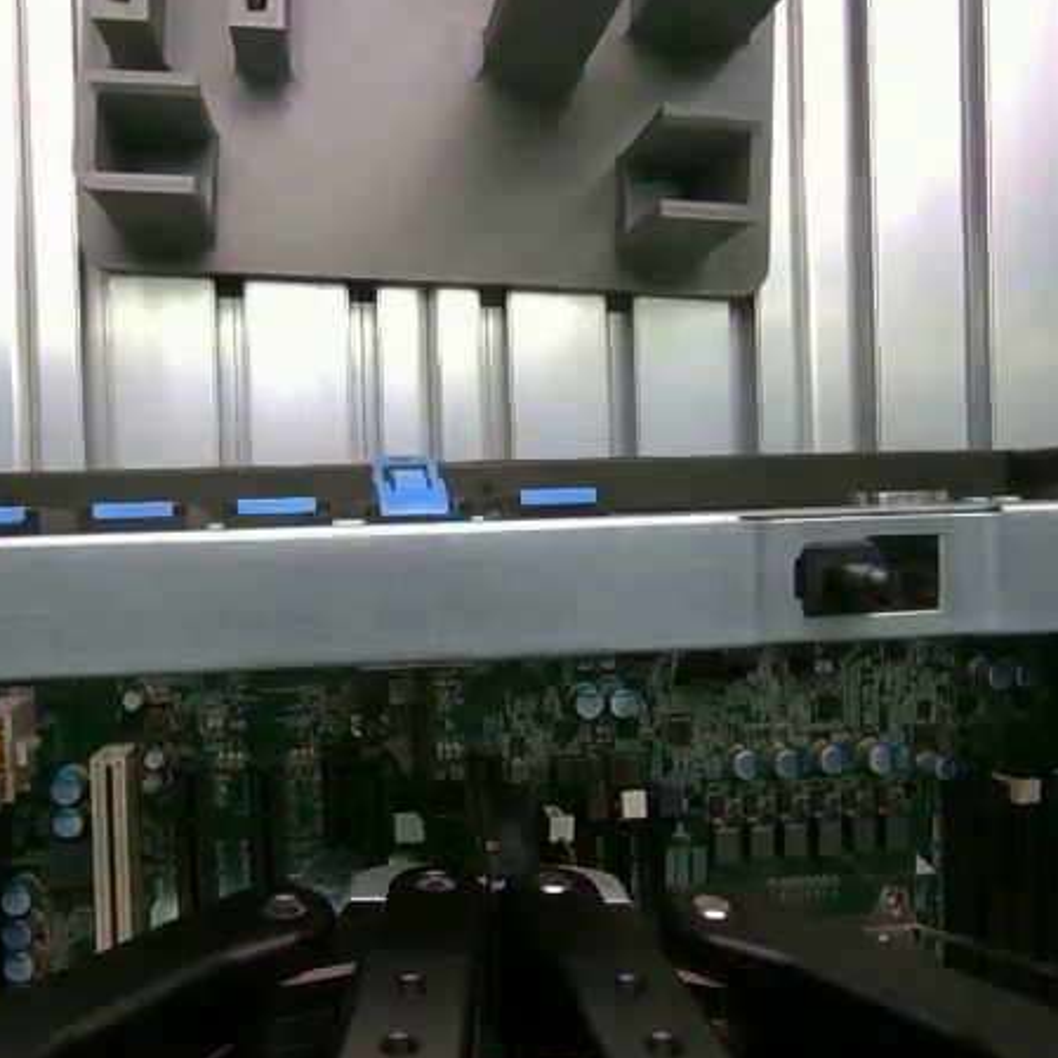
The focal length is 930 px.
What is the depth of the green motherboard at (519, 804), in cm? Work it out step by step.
True size ≈ 27.3 cm
Edges: (10, 834), (948, 779)
Apparent size = √((948 − 10)² + (834 − 779)²) = 940 px
Distance from the camera = focal length × true size ÷ apparent size = 930 × 27.3 ÷ 940 = 27.0 cm
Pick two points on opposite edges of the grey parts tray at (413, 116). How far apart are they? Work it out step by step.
True size ≈ 18.2 cm
Edges: (78, 123), (769, 123)
Apparent size = 769 − 78 = 691 px
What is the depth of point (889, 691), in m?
0.276
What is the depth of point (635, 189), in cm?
27.9
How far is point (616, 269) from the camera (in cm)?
28.6
